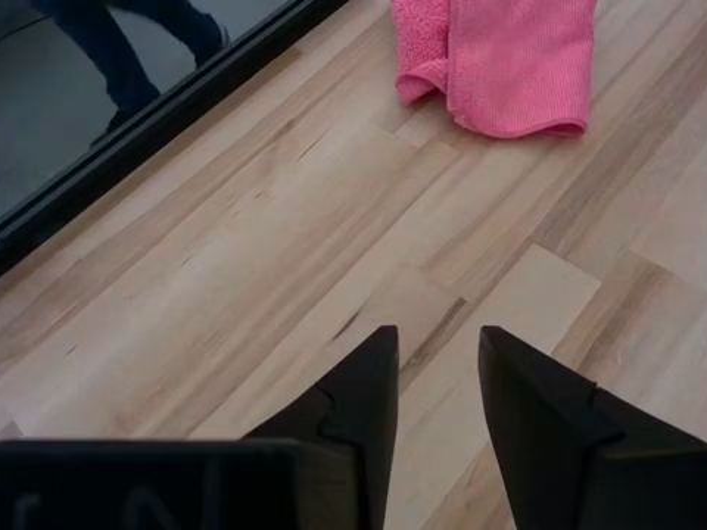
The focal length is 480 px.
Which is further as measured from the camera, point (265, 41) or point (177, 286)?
point (265, 41)

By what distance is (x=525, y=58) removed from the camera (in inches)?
11.98

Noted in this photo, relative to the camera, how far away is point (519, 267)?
252 mm

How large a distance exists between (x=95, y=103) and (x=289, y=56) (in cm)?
172.1

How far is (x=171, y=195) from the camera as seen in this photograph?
0.327 metres

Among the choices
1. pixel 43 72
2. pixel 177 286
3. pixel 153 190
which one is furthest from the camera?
pixel 43 72

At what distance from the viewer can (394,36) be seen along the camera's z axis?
0.365 metres

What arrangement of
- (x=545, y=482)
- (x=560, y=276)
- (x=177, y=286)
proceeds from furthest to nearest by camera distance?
(x=177, y=286) > (x=560, y=276) > (x=545, y=482)

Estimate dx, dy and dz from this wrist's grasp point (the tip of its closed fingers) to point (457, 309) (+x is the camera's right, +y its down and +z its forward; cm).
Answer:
(3.5, 0.4, 13.9)

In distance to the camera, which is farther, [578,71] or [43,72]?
[43,72]

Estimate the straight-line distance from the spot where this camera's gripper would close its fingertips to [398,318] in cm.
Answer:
14.4

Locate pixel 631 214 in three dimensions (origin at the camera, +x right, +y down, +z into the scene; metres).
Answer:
(0.155, -0.028, 0.253)

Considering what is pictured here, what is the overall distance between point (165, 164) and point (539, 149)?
0.822 feet

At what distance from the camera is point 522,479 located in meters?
0.076

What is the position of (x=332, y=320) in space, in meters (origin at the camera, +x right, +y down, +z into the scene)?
(-0.011, 0.030, 0.259)

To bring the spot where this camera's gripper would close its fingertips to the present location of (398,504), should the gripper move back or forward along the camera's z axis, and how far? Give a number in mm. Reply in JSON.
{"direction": "forward", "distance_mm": 101}

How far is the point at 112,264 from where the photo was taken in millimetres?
307

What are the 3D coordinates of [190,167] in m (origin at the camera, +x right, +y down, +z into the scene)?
(-0.110, -0.067, 0.337)

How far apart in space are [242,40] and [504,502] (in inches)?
13.93

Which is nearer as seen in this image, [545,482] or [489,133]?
[545,482]

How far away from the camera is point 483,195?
0.278m

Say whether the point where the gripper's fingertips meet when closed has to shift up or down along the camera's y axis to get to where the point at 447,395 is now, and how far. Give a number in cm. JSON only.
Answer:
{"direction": "down", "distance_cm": 4.3}

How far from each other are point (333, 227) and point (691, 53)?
0.874 feet

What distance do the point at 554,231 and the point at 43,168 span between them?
1.836 m

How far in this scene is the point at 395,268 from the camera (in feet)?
0.875

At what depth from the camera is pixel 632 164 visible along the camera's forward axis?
26.7 cm

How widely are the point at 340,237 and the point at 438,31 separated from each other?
0.501 ft
